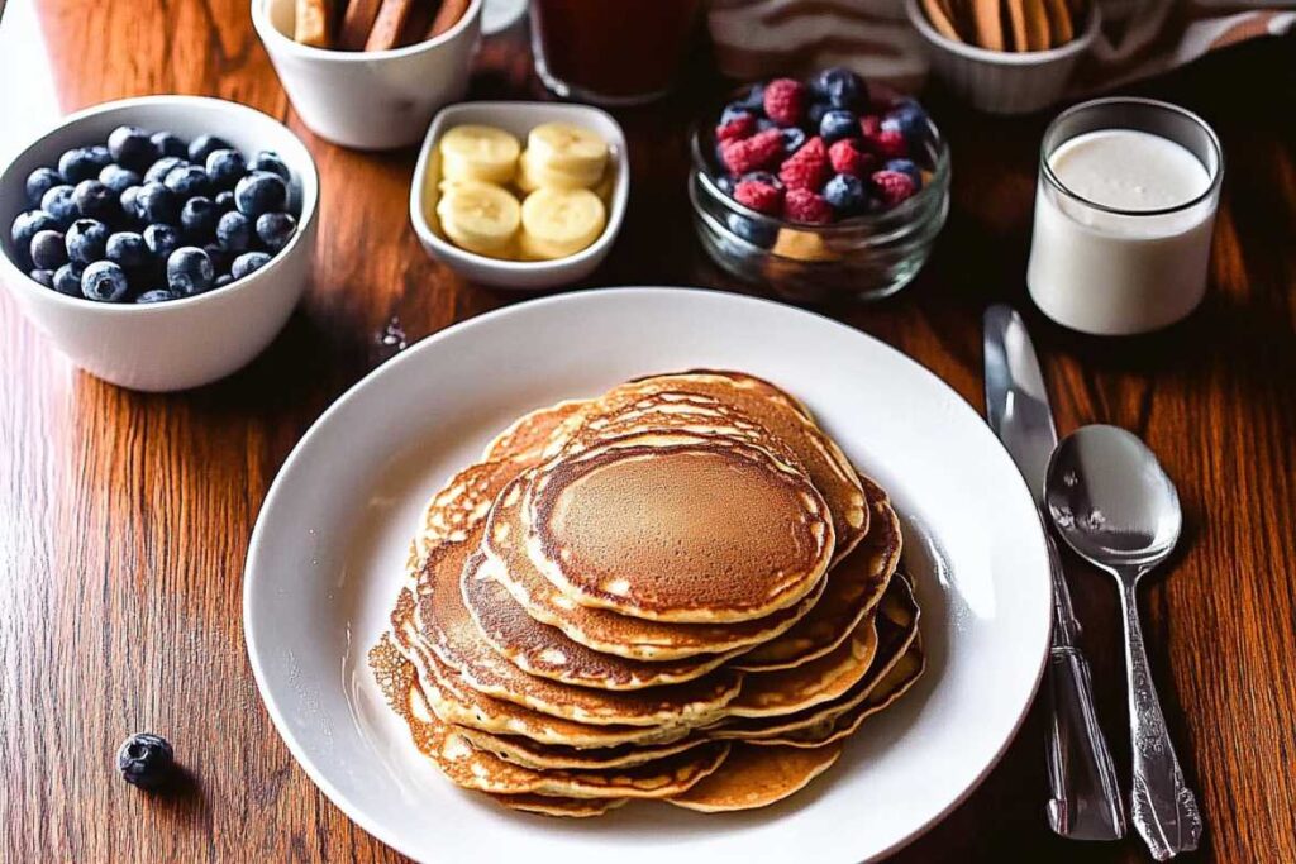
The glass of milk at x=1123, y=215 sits 82.5 centimetres from the camera.
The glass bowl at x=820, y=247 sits 86.1 centimetres from the camera.
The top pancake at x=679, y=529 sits 73.4 centimetres from the camera.
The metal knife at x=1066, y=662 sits 76.2 centimetres from the camera.
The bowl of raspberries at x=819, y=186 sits 86.3 centimetres from the camera.
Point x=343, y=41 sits 91.5 centimetres from the camera.
